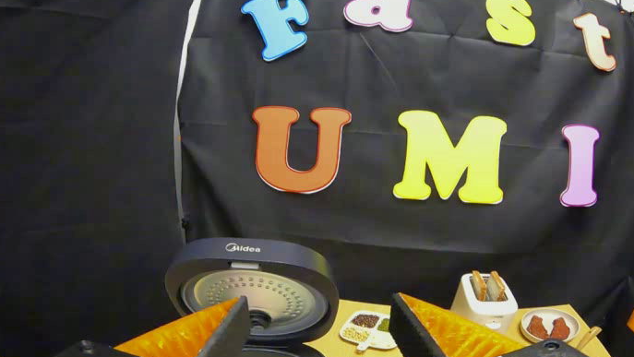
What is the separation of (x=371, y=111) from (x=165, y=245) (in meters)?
0.83

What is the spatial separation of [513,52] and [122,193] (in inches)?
50.95

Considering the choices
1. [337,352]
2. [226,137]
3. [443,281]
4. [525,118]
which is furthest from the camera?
[226,137]

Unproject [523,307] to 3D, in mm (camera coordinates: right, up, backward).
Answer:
(645, -469, -670)

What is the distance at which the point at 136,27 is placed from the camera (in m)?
0.68

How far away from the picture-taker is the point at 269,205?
2.984 ft

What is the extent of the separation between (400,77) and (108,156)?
901mm

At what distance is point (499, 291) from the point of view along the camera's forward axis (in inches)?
20.48

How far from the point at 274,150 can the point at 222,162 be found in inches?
7.22

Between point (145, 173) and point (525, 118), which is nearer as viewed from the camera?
point (525, 118)

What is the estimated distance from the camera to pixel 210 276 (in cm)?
30.7

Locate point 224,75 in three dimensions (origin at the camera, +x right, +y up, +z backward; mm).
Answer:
(-315, 394, -904)

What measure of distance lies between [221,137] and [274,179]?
0.24 meters

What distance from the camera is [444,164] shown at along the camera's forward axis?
79.0 centimetres

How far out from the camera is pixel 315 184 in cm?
87.9

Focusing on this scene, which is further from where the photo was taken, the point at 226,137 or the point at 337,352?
the point at 226,137

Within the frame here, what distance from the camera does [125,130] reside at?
738mm

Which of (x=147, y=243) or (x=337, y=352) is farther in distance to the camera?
(x=147, y=243)

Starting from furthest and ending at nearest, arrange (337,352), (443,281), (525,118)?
(443,281) → (525,118) → (337,352)

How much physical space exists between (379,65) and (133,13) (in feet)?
2.69

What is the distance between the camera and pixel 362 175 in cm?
84.6

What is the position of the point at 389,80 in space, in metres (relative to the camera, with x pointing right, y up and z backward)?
(0.212, 0.326, -0.801)

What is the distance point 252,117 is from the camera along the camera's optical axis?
2.966 feet
